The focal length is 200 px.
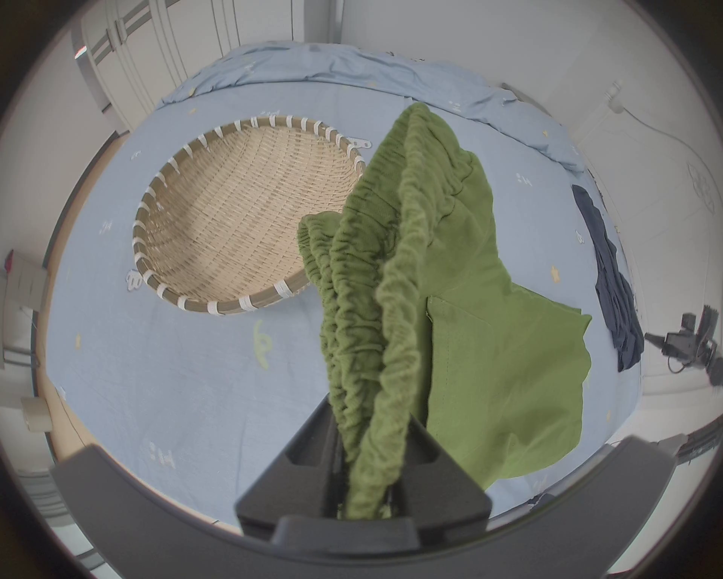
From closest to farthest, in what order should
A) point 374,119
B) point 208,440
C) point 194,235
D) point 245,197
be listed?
point 208,440 → point 194,235 → point 245,197 → point 374,119

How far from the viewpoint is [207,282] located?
0.19 metres

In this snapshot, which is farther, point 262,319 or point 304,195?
point 304,195

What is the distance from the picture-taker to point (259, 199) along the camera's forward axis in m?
0.24

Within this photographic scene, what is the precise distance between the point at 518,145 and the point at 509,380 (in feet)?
2.17

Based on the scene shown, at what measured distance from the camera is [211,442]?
156mm

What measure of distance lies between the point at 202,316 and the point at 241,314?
5.6cm

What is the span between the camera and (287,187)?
0.25 meters

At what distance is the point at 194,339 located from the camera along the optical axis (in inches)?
7.34

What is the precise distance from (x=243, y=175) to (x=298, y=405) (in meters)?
0.32

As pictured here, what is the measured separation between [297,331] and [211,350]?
0.11 m

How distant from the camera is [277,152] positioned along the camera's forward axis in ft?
0.80

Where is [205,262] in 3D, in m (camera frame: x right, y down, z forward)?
(-0.192, -0.034, 0.201)

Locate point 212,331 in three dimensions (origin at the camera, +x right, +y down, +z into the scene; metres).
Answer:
(-0.174, 0.049, 0.193)

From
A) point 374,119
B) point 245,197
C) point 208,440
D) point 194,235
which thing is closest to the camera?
point 208,440

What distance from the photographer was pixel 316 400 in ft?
0.62

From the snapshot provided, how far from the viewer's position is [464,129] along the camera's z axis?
0.37 meters

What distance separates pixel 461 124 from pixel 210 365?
27.25 inches

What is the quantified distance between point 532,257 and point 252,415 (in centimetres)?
48.5

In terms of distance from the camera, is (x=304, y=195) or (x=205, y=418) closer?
(x=205, y=418)

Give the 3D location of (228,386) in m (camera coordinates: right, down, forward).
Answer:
(-0.149, 0.109, 0.179)

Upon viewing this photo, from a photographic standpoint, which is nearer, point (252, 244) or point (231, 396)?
point (231, 396)

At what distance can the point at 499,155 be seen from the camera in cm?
35.7
